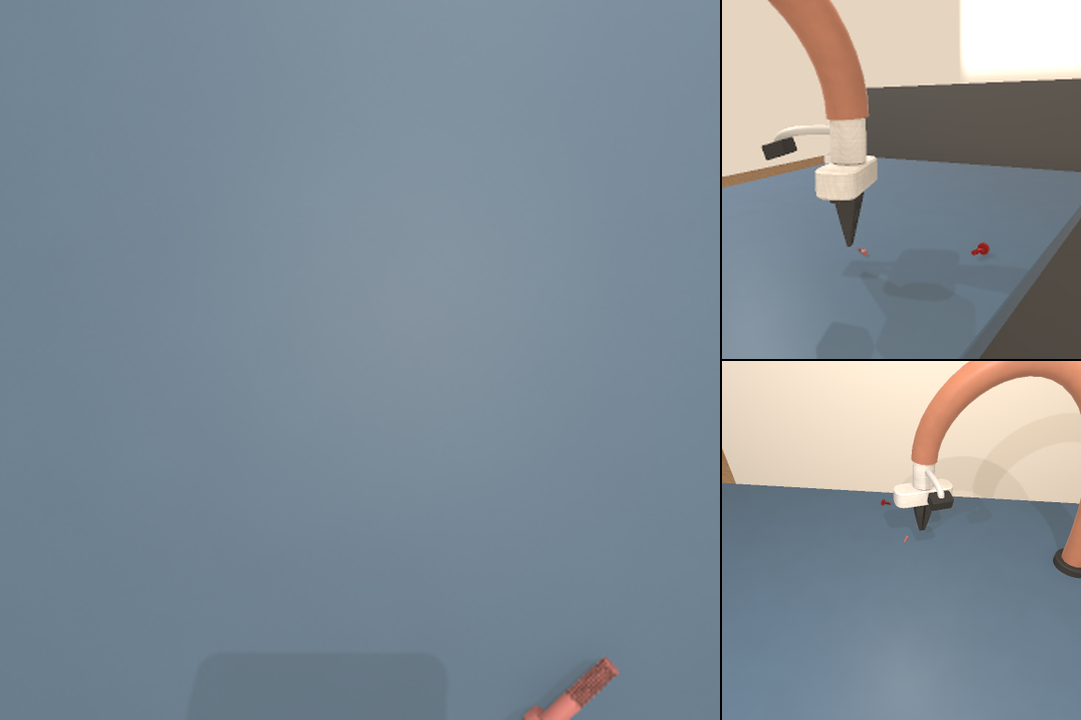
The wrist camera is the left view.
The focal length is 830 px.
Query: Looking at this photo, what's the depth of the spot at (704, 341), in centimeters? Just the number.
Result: 16.8
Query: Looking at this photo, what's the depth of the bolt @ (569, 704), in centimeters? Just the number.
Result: 17.4
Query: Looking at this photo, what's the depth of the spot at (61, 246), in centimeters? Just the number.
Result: 16.9
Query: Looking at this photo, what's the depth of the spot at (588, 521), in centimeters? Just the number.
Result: 17.5
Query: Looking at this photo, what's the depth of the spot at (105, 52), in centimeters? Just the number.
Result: 16.4
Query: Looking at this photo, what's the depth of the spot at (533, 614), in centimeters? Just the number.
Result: 17.9
